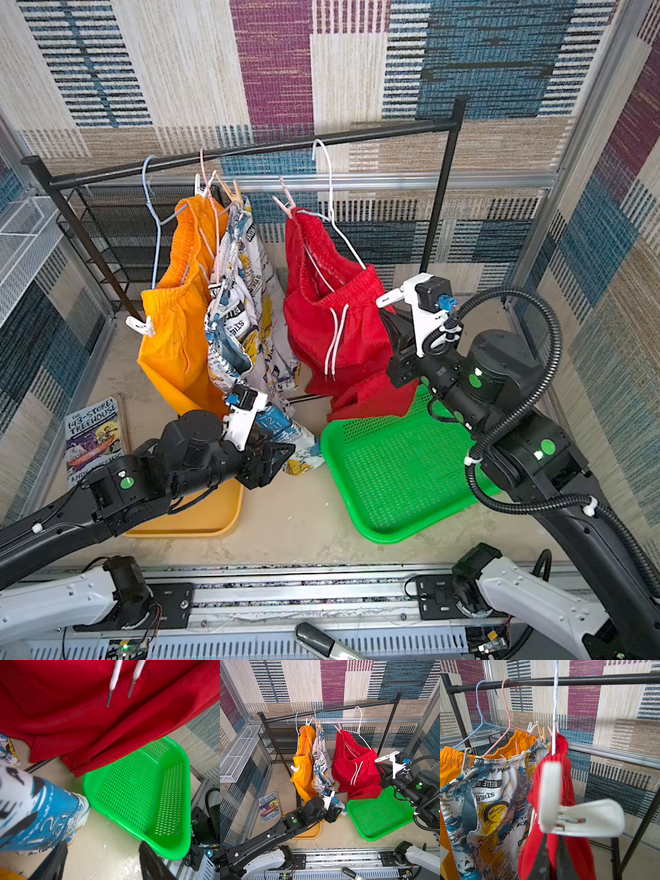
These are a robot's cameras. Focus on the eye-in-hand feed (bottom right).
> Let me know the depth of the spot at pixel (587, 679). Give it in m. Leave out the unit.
0.248
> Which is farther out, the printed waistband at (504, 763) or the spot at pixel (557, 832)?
printed waistband at (504, 763)
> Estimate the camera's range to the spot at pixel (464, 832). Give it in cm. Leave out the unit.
28.5
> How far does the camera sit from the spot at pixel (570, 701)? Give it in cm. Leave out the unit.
53.8
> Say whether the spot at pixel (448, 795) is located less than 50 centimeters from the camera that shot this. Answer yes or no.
Yes
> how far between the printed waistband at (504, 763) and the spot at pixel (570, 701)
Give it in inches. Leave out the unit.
15.5
